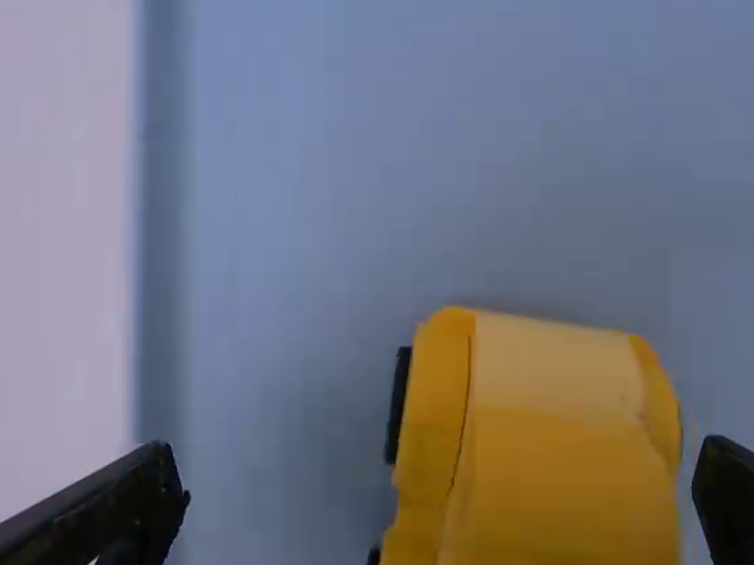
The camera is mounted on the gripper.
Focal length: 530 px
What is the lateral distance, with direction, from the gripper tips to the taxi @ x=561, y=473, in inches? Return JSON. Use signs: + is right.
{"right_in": 0.8}

